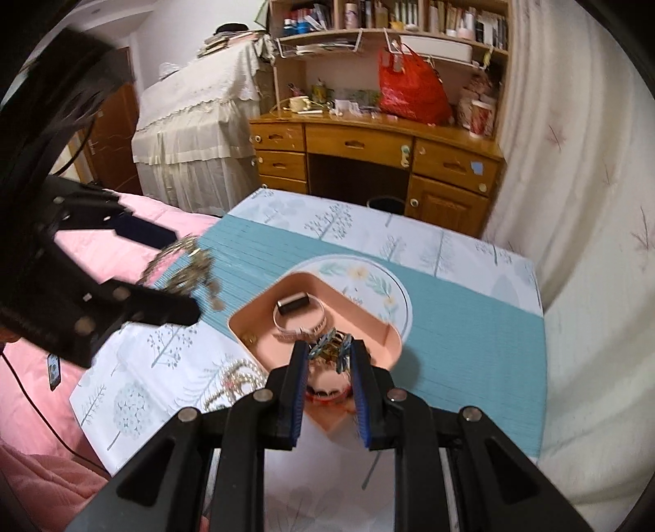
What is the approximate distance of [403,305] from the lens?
33.9 centimetres

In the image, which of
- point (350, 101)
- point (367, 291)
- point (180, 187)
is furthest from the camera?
point (180, 187)

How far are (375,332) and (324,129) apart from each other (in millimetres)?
962

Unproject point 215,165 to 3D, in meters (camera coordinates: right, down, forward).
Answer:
(-0.658, -0.673, 1.237)

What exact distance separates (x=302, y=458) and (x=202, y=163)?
1.573 metres

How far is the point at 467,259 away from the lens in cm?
39.6

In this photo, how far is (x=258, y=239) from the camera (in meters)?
0.453

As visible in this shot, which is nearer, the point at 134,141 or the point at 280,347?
the point at 280,347

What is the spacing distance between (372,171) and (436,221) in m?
0.398

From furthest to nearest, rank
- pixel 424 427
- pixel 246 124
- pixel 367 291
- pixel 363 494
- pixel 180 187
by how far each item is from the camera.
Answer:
pixel 180 187 > pixel 246 124 > pixel 367 291 > pixel 363 494 > pixel 424 427

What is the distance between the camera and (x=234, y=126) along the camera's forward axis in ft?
3.603

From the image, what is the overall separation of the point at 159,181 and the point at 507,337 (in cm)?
224.6

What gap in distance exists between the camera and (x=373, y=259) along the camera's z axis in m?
0.403

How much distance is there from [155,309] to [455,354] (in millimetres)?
315

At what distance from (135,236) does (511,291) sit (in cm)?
49.5

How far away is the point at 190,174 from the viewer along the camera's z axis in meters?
1.370

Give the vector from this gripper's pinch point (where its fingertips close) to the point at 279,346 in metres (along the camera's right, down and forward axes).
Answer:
(-0.062, 0.044, 0.173)

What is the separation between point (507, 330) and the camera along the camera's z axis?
11.60 inches

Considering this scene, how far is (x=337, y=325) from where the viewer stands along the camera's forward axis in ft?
1.049

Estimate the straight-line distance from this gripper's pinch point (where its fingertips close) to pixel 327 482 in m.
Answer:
0.176

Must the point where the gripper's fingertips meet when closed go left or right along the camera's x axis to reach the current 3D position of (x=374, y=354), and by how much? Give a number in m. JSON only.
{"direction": "right", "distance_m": 0.054}

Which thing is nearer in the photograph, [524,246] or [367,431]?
[367,431]

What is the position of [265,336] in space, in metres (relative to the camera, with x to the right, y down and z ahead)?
(-0.081, 0.070, 0.312)

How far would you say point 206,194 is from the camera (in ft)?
4.757

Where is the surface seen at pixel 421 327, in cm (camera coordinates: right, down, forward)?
(12.3, 6.0, 31.4)

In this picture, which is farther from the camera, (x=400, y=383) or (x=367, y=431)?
(x=400, y=383)

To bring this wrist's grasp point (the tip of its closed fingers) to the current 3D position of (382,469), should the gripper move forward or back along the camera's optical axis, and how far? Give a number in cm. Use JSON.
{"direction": "forward", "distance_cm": 6.9}
